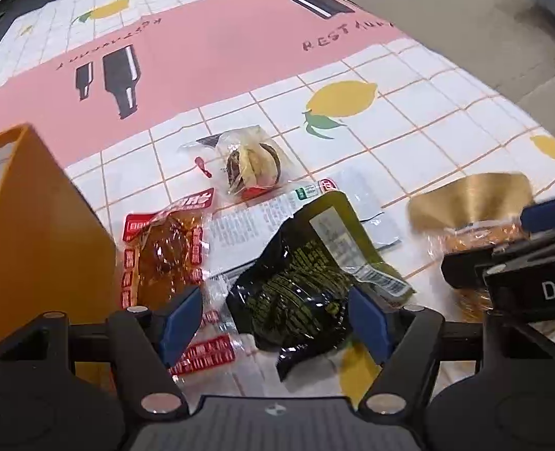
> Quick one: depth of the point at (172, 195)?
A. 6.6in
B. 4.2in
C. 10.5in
C
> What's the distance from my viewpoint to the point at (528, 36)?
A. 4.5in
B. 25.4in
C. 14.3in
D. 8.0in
C
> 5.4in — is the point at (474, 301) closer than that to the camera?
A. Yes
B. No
B
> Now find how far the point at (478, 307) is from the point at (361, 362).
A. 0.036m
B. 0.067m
B
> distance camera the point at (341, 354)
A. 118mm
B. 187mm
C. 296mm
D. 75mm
B
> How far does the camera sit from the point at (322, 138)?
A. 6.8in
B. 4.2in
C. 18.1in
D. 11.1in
D
